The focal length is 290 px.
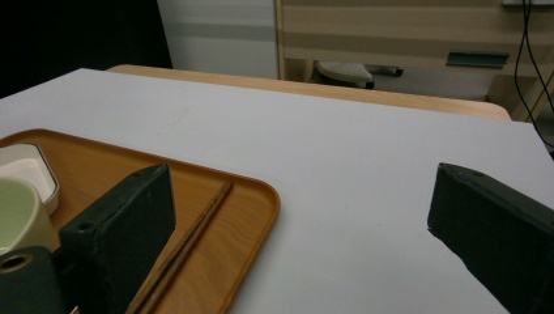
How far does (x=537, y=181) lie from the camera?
0.866 ft

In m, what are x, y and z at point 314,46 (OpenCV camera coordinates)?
(0.187, -0.546, 1.405)

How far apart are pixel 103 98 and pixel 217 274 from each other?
16.30 inches

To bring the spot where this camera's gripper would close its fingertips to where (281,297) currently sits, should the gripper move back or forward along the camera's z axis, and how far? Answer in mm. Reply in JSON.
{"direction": "forward", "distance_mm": 77}

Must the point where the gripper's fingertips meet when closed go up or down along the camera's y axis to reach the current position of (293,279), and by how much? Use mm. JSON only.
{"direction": "down", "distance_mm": 80}

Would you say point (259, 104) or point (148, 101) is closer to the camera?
point (259, 104)

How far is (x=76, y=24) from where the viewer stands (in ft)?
3.563

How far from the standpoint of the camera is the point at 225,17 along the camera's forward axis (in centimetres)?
146.8

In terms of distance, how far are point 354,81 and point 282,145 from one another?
163.7cm

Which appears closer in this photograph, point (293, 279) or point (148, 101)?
point (293, 279)

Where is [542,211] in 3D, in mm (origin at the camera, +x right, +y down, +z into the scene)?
(61, 13, 65)

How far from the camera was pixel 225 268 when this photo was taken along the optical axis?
206mm

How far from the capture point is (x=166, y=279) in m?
0.200

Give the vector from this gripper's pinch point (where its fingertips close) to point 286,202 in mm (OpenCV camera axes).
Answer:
(1, 35, 148)

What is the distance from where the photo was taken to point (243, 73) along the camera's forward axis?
63.23 inches

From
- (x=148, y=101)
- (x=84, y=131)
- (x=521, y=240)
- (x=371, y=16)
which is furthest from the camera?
(x=371, y=16)

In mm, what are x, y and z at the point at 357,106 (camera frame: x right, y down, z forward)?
(115, -71, 404)

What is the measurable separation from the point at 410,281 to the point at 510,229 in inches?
5.83

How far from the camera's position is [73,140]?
35.3cm

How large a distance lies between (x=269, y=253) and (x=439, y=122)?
27.9 centimetres

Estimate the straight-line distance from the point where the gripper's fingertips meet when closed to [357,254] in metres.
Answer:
0.131

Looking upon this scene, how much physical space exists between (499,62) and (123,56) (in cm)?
160.9

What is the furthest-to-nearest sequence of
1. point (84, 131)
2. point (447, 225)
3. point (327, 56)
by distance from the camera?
point (327, 56) > point (84, 131) > point (447, 225)

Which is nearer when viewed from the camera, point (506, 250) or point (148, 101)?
point (506, 250)

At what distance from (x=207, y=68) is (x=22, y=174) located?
149.2 centimetres

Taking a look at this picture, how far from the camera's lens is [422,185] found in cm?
26.8

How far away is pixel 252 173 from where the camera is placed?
0.974ft
